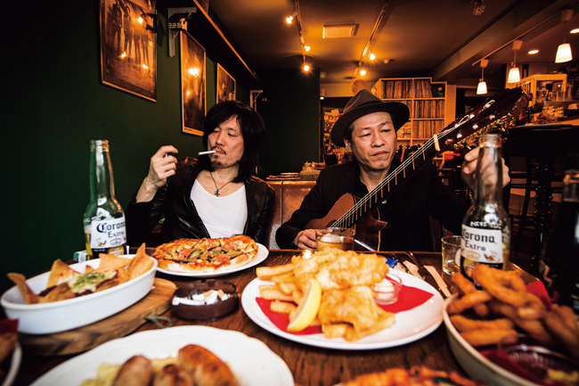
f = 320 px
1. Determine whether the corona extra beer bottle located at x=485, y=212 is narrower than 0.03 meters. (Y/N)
N
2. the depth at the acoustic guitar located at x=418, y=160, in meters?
0.998 meters
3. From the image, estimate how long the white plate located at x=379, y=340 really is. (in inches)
10.6 inches
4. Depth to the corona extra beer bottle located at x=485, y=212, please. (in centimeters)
53.2 centimeters
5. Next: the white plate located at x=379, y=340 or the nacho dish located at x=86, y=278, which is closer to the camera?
the white plate
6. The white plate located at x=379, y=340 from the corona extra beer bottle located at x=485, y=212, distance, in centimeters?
28.7 centimeters
